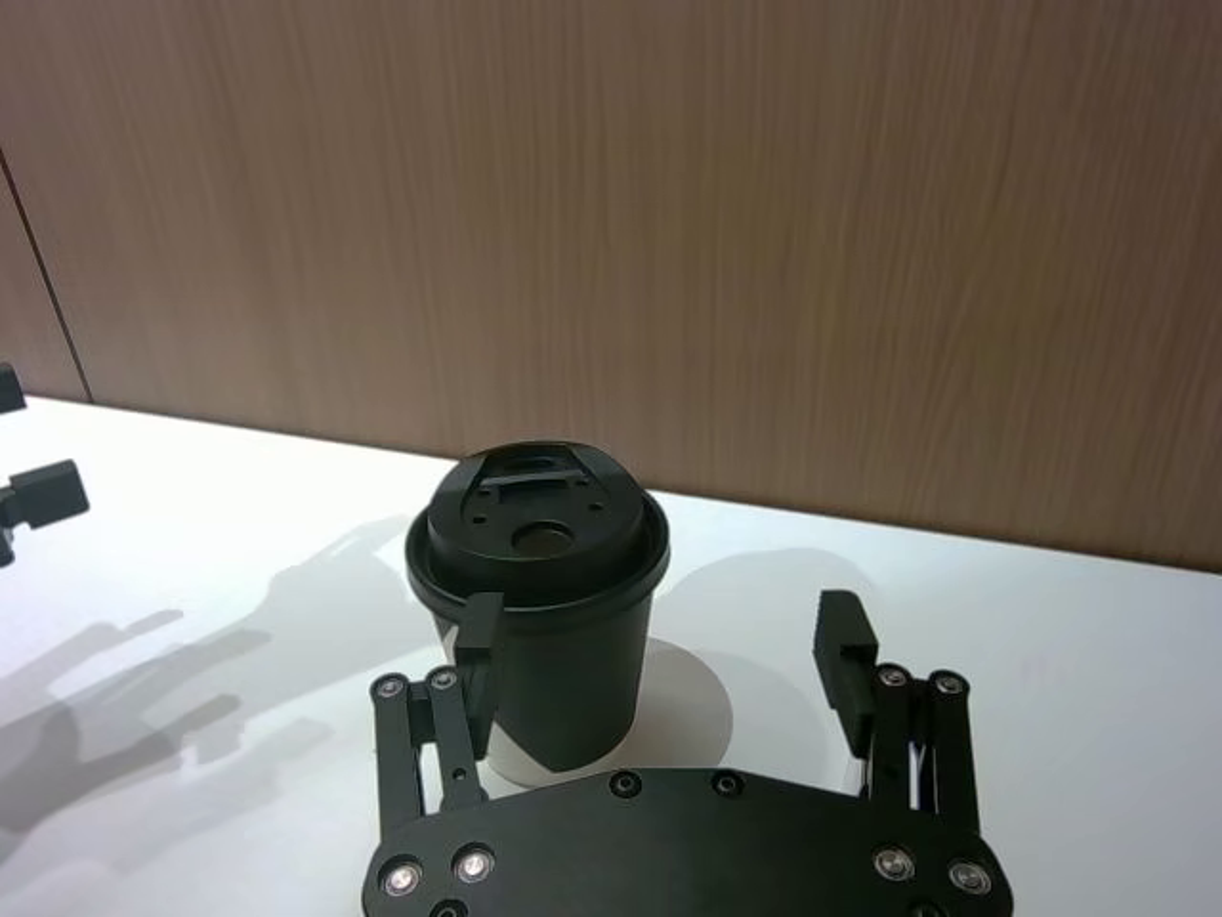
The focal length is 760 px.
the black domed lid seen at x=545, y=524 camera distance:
0.25 m
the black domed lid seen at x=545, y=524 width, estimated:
0.09 m
